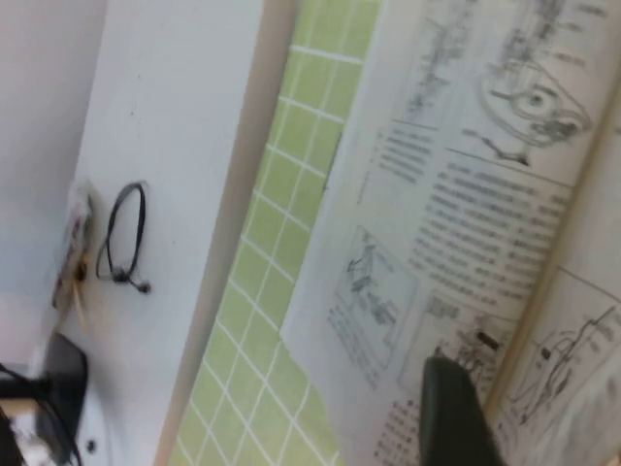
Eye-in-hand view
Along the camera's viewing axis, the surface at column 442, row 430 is 0.087 m out.
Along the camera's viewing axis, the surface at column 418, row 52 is 0.356 m out.
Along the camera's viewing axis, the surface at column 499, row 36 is 0.263 m out.
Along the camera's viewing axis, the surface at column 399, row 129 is 0.352 m out.
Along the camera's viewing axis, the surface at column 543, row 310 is 0.260 m out.
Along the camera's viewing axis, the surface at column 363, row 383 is 0.305 m out.
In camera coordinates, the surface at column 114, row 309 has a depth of 0.777 m.
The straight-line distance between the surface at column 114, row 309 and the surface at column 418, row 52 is 0.567 m.
